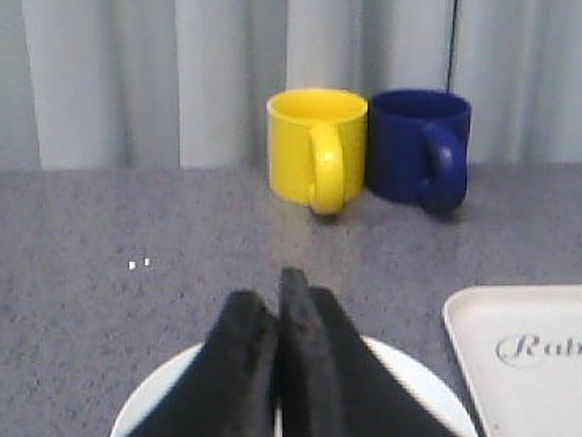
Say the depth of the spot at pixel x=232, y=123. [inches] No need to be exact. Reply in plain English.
From the lens, the spot at pixel x=232, y=123 is about 29 in away.
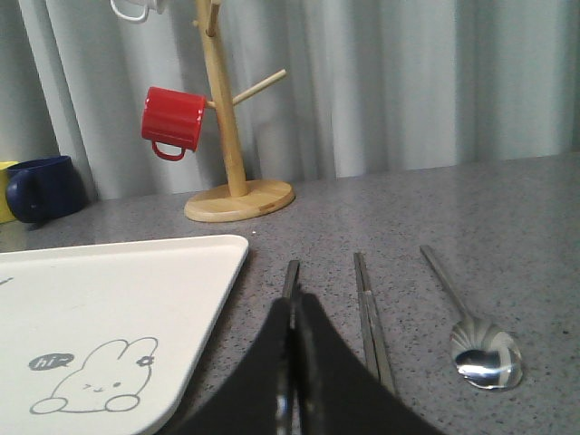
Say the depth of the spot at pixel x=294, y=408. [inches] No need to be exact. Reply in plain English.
From the lens, the spot at pixel x=294, y=408 is about 4 in away.
